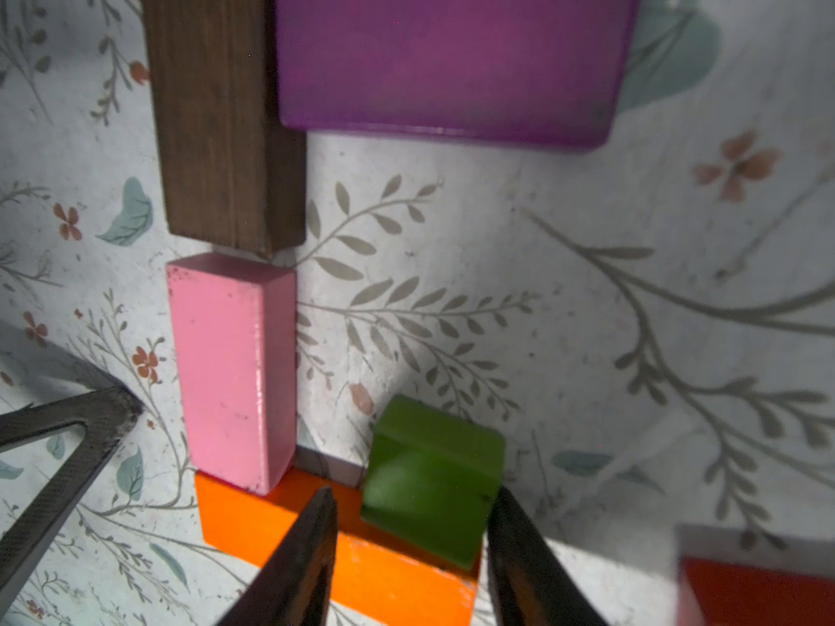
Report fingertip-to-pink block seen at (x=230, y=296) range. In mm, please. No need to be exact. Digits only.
70
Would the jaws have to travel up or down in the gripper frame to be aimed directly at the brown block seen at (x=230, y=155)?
up
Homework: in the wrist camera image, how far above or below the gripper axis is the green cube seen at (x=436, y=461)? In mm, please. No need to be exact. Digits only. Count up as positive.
23
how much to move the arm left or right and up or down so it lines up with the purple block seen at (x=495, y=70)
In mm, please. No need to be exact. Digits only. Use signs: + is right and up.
[12, 94]
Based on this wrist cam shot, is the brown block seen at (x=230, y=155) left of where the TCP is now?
yes
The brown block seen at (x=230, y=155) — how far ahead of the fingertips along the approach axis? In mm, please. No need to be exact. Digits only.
16
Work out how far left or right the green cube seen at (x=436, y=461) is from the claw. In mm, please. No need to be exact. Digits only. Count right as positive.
4
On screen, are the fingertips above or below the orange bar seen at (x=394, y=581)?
above
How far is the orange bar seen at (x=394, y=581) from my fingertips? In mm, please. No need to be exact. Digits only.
20
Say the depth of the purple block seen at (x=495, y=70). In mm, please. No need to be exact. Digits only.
55
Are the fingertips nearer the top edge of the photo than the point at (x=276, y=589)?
yes
